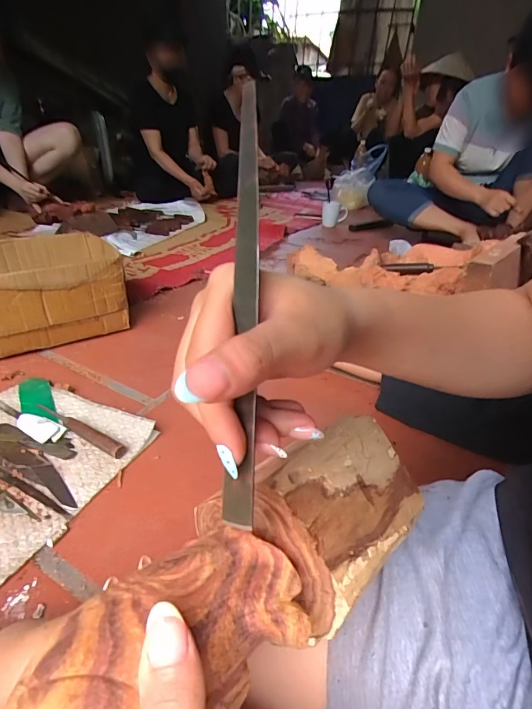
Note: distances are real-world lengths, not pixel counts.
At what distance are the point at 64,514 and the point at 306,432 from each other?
0.389 metres

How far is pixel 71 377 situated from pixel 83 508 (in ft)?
0.974

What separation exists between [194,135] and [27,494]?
2.377m

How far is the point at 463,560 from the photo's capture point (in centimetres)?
25.7

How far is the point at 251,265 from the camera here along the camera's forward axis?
0.549 feet

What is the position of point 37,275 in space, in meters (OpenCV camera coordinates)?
(-0.400, -0.138, 0.676)

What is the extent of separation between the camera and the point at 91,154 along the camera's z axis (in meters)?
2.075

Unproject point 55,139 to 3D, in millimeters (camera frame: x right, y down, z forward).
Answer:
(-877, -895, 1608)

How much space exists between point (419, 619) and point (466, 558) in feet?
0.174

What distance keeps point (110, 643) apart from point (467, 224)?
1.673 m

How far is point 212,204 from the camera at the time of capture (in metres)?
2.161

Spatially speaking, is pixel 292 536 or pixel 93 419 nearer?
pixel 292 536

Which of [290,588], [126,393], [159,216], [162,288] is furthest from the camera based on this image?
[159,216]

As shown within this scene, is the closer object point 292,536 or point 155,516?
point 292,536

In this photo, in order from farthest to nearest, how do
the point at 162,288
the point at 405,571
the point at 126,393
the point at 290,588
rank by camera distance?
the point at 162,288, the point at 126,393, the point at 405,571, the point at 290,588

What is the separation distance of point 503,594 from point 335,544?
13.2cm

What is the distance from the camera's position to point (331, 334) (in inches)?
6.77

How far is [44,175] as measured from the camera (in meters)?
1.773

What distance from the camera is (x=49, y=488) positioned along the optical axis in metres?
0.471

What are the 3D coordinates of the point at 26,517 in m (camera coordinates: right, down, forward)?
(-0.272, 0.184, 0.438)

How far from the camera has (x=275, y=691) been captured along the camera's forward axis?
217 millimetres

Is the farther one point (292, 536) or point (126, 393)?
point (126, 393)

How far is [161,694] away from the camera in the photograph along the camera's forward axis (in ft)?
0.386
